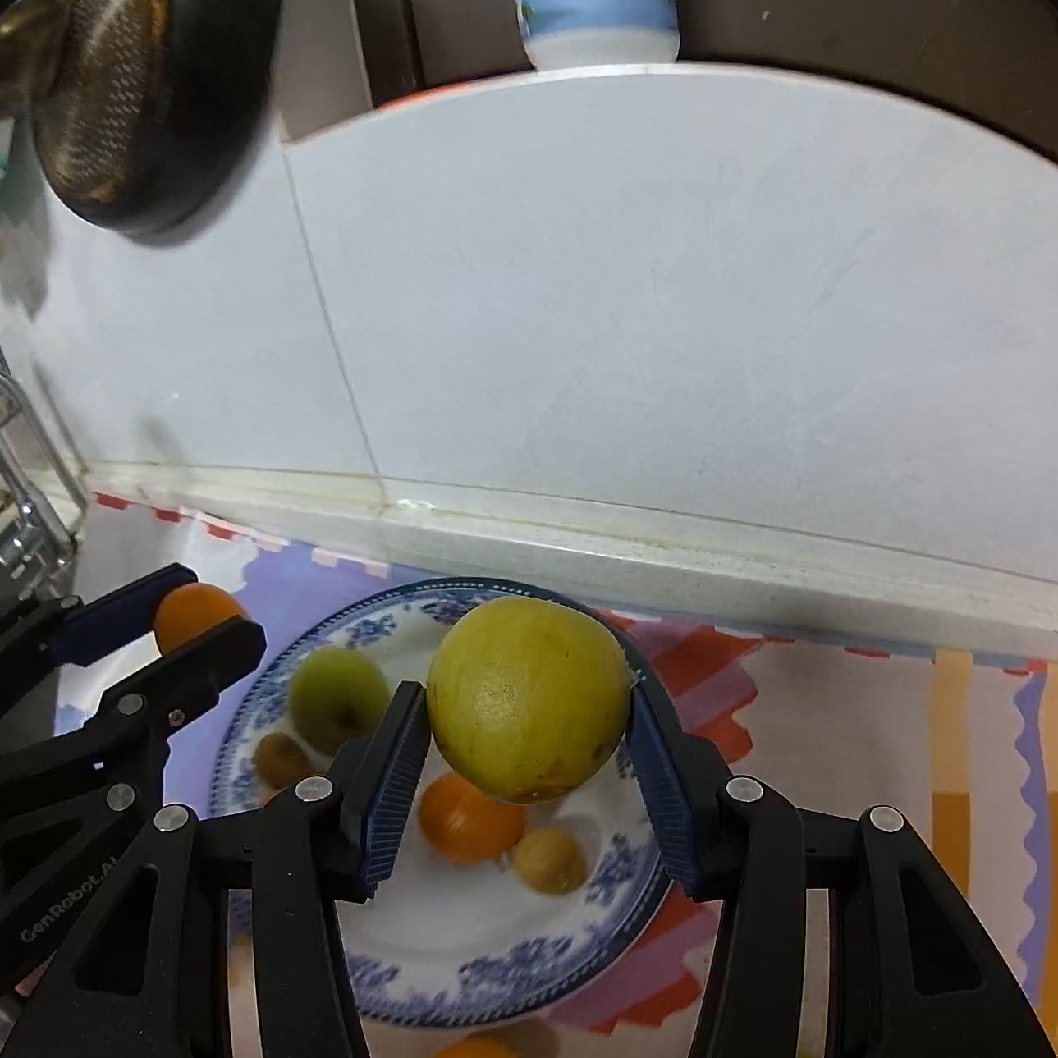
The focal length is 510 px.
1. The blue-and-white patterned plate — depth, in cm? Round it.
15 cm.
2. Camera-wise, the big yellow-green fruit at (527, 678) or the small orange at (190, 611), which is closer?
The big yellow-green fruit.
3. Width of the big yellow-green fruit at (527, 678) greater than 9 cm?
No.
